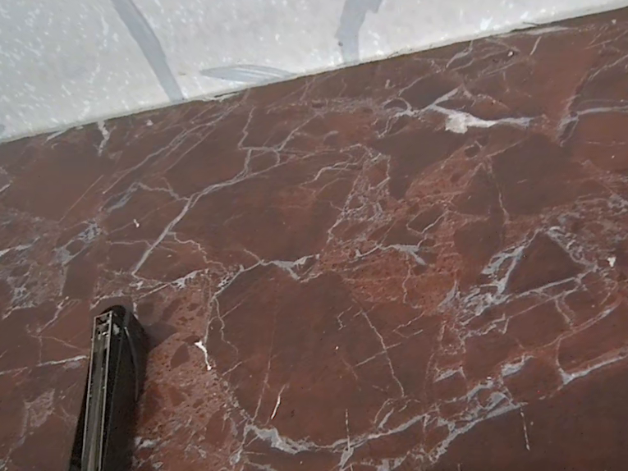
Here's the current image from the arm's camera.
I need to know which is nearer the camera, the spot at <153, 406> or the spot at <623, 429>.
the spot at <623, 429>
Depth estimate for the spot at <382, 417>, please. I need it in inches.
roughly 11.5 inches
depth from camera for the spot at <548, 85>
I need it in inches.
roughly 16.2 inches
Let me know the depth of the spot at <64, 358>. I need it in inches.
roughly 16.6 inches
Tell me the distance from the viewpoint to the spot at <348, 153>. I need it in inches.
roughly 17.7 inches
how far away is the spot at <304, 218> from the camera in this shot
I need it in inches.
roughly 16.5 inches
